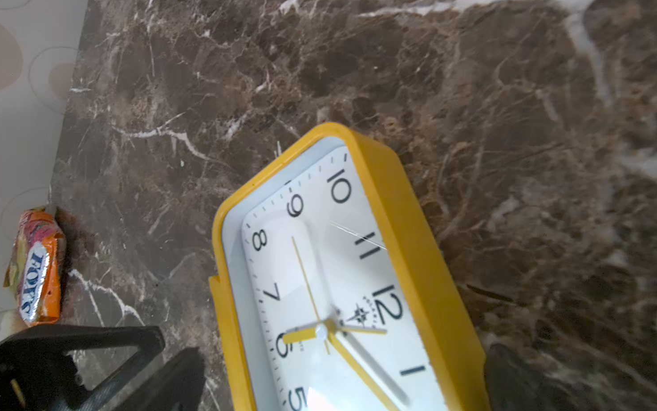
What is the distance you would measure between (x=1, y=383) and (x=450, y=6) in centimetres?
30.6

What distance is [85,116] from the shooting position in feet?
1.362

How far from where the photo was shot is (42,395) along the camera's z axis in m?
0.195

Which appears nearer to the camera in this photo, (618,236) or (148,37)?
(618,236)

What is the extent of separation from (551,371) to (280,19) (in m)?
0.231

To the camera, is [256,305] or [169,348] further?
[169,348]

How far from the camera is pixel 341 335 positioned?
127 mm

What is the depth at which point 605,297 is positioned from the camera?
0.100 meters

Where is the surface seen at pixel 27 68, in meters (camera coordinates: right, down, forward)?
(-0.462, -0.197, 0.474)

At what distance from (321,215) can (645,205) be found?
0.384ft

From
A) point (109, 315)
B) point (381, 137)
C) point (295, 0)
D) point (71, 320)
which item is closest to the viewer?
point (381, 137)

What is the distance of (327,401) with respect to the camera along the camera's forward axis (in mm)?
129

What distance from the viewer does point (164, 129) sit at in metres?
0.285

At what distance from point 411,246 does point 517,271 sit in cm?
4.5

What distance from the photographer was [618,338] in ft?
0.320

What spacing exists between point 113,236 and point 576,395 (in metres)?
0.394

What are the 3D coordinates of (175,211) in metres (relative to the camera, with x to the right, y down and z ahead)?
(-0.131, 0.004, 0.265)

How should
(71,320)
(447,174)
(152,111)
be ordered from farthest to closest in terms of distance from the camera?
(71,320) → (152,111) → (447,174)

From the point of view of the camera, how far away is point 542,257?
0.111m

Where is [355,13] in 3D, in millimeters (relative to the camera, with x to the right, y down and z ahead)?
(16, -103, 167)

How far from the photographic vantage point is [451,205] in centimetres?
13.1

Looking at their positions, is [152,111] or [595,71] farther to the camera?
[152,111]

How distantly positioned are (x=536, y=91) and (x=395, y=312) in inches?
3.88
